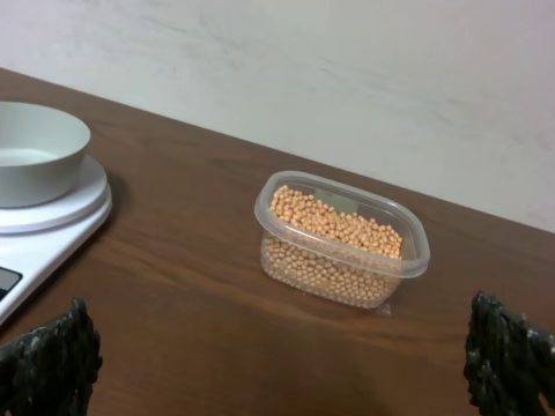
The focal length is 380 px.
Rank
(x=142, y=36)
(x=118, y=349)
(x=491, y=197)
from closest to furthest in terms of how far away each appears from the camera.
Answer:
(x=118, y=349)
(x=142, y=36)
(x=491, y=197)

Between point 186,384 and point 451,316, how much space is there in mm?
266

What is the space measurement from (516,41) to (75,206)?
0.575m

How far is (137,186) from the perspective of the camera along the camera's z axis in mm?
436

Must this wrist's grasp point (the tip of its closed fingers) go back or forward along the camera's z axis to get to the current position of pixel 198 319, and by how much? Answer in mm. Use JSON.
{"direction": "forward", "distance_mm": 205}

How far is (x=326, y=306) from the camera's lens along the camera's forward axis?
13.56 inches

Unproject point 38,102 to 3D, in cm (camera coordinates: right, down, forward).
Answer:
(-36.5, -16.2, 56.6)

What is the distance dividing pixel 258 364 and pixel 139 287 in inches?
4.65

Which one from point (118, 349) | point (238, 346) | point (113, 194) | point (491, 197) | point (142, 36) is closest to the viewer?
point (118, 349)

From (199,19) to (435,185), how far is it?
1.477 feet

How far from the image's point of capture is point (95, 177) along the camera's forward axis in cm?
36.3

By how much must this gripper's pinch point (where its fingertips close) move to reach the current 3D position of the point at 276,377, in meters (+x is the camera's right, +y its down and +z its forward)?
(0.000, 0.089, 0.178)

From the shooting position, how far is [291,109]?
23.08 inches

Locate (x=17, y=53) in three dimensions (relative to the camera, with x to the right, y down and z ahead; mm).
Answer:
(-420, -250, 597)

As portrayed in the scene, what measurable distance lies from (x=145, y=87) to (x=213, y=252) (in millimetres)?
361

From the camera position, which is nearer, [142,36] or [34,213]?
[34,213]

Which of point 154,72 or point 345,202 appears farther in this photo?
point 154,72

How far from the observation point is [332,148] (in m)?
0.611

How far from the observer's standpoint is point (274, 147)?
0.622 meters

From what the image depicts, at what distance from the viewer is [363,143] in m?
0.601

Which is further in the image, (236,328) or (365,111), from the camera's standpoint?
(365,111)

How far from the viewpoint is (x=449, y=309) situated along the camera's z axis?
38.4 centimetres

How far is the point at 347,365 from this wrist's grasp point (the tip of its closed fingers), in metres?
0.227

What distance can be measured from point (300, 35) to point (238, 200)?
0.260 m

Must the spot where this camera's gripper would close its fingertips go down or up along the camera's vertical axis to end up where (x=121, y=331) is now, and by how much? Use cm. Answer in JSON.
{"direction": "down", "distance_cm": 5.6}

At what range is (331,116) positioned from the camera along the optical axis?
0.585 m

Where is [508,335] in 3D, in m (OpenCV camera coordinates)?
(0.047, 0.026, 0.076)
